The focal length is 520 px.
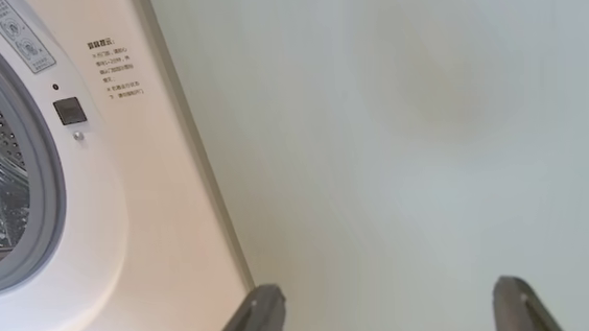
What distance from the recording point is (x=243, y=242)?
508 millimetres

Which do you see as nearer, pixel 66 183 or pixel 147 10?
pixel 147 10

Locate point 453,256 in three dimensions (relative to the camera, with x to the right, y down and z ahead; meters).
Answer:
(0.156, 0.090, 0.486)

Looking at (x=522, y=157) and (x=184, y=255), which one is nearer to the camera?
(x=522, y=157)

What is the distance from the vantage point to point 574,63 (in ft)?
1.30

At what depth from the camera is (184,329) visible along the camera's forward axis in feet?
1.86

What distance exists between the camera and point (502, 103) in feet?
1.38

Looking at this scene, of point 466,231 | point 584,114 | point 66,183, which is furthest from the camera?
point 66,183

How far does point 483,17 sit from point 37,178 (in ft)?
1.39

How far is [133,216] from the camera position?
0.51 m

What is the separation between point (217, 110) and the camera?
0.46m

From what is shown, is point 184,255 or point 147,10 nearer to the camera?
point 147,10

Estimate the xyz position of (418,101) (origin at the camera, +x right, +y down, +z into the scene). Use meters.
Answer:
(0.103, -0.053, 0.429)

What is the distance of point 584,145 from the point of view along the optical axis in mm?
422

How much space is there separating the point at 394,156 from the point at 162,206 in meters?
0.22

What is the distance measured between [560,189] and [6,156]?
52.0 cm

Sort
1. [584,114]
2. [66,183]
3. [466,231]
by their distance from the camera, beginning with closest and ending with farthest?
[584,114] < [466,231] < [66,183]

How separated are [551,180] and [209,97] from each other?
0.31m

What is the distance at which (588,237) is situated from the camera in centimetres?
45.7

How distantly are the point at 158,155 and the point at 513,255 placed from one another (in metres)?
0.35

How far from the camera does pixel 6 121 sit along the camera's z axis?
1.658 feet

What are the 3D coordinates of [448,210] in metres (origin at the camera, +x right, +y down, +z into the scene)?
(0.144, 0.042, 0.466)

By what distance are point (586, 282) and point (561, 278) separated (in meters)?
0.03
